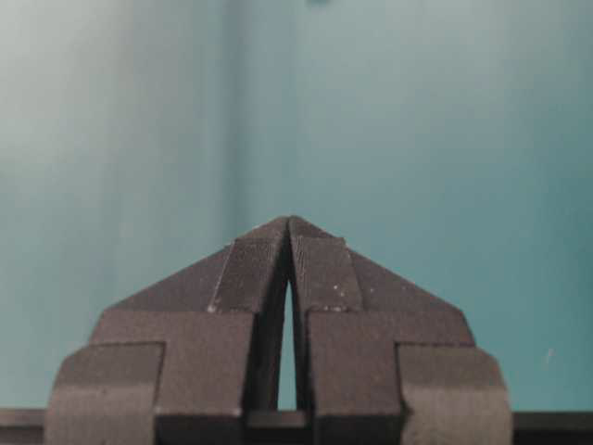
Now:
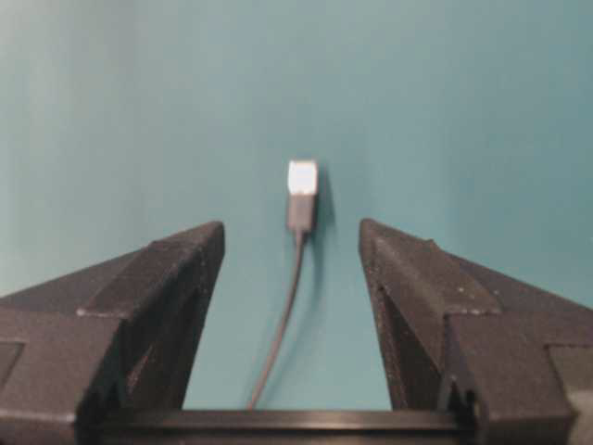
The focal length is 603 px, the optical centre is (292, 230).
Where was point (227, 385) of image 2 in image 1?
out of view
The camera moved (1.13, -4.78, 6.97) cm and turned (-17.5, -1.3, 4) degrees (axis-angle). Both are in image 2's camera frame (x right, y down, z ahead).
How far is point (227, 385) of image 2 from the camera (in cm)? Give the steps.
Match in image 1: out of view, so can't triangulate
Depth by eye ~ 27.8 cm
